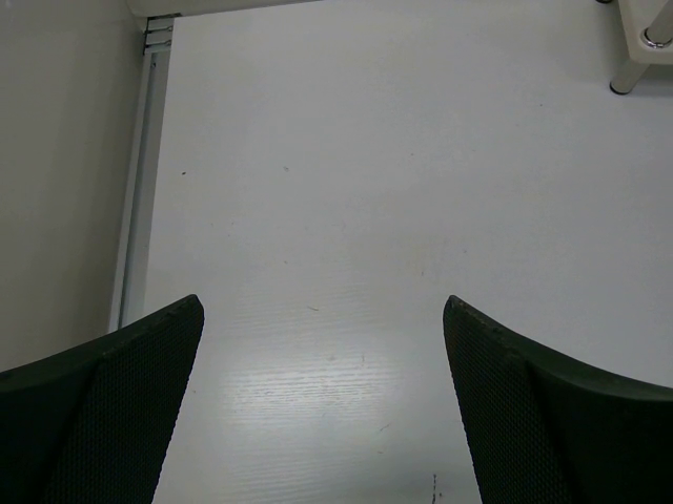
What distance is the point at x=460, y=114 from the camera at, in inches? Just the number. 19.2
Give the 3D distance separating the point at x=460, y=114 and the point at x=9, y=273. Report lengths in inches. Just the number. 19.0
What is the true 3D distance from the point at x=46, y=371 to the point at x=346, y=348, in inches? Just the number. 12.8
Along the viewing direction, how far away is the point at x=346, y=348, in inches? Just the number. 15.4
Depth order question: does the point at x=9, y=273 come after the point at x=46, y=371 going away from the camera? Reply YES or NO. YES
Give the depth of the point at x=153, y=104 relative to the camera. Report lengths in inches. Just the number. 21.3
